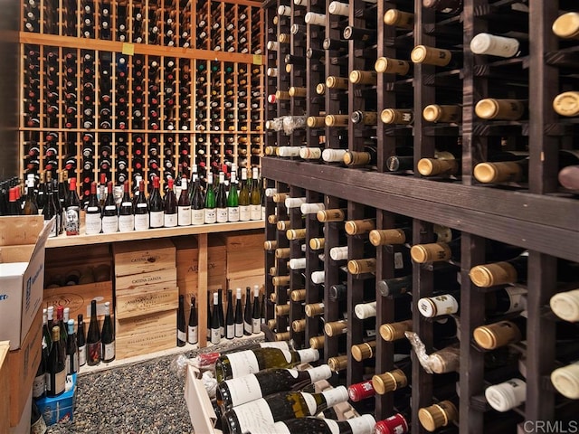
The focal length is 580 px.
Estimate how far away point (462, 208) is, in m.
1.056
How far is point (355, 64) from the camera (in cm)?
127.1
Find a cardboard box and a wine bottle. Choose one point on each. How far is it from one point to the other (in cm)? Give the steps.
Cardboard box: at (24, 369), depth ~ 166.9 cm
Wine bottle: at (266, 384), depth ~ 129.1 cm
Difference across the image ~ 71.0 cm
Depth difference = 166.9 - 129.1 = 37.8 cm
Total distance = sqrt(difference across the image**2 + depth difference**2) = sqrt(71.0**2 + 37.8**2) = 80.4 cm
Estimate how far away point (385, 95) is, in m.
1.201
